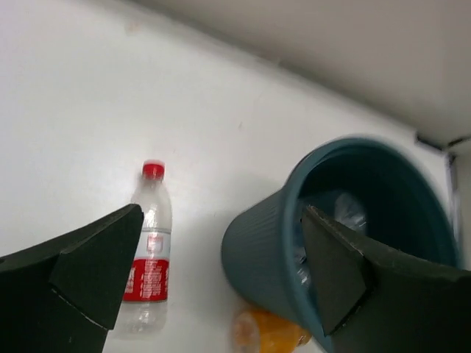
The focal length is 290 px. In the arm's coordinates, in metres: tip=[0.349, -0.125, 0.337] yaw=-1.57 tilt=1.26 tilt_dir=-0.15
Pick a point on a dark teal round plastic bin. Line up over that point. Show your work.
Dark teal round plastic bin: pixel (406, 218)
Where the gripper would land: (145, 253)
Gap right in the picture ≈ 0.288 m
Gap up in the picture ≈ 0.039 m
Picture right, in the arm's axes = (cos(yaw), sin(yaw)) = (cos(-1.57), sin(-1.57)) = (0.001, -1.000)
Picture up, in the arm's axes = (-sin(yaw), cos(yaw)) = (1.000, 0.001)
Move = gap right × picture right + gap up × picture up = 0.288 × (0.001, -1.000) + 0.039 × (1.000, 0.001) = (0.039, -0.288) m
New position = tip + move = (0.349, -0.125) + (0.039, -0.288) = (0.388, -0.413) m
Distance to move = √(0.039² + (-0.288)²) = 0.291 m
Lined up before the move (within 0.02 m)? 0.291 ≥ 0.02, so no
